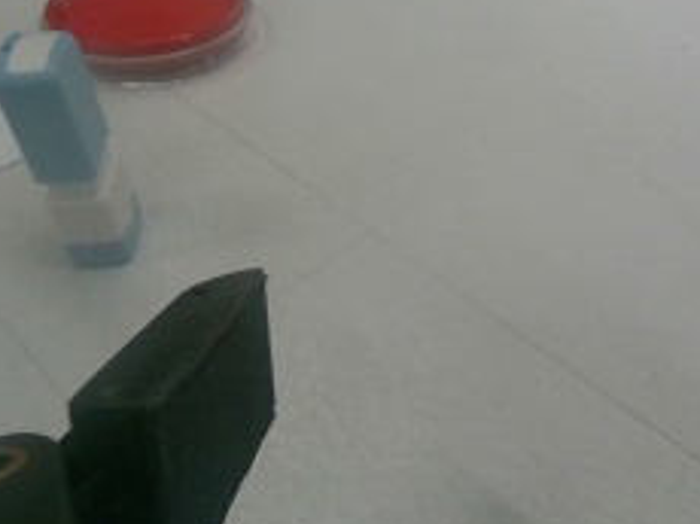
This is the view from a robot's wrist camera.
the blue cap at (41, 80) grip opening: 20 mm
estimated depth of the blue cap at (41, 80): 147 mm
